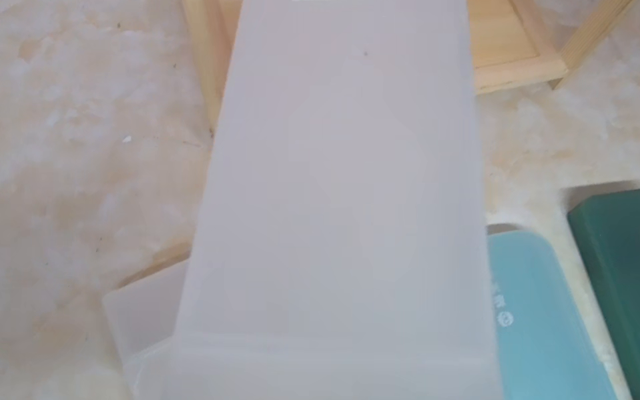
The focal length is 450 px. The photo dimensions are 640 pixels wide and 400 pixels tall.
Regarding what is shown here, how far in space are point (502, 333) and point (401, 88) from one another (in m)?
0.228

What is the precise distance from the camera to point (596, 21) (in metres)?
0.368

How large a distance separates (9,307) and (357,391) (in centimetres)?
29.0

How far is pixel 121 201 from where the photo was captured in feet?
1.060

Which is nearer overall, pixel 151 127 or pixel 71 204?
pixel 71 204

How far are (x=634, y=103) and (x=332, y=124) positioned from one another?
16.38 inches

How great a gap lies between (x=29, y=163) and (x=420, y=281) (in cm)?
32.8

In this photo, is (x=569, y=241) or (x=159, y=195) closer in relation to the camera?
(x=159, y=195)

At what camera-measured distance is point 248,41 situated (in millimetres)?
143

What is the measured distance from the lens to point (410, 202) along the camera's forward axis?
10.9cm

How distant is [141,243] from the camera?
0.312 meters

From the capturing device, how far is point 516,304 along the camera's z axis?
30.8 centimetres

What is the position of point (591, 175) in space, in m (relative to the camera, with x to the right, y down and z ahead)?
(0.229, -0.018, 0.385)

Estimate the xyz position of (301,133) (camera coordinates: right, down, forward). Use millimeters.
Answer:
(-5, -16, 123)

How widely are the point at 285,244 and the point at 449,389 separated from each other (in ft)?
0.152

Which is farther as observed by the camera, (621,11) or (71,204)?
(621,11)

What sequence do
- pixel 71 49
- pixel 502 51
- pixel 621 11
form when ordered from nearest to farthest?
pixel 621 11 → pixel 71 49 → pixel 502 51

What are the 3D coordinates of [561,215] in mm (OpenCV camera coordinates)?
(195, 13, 366)

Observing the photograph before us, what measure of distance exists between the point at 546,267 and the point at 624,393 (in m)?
0.100

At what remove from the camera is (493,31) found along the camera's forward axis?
40.6cm

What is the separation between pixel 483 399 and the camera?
0.274 feet

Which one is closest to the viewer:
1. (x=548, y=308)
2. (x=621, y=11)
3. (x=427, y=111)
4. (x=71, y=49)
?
(x=427, y=111)

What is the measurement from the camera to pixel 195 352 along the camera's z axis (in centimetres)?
9.4
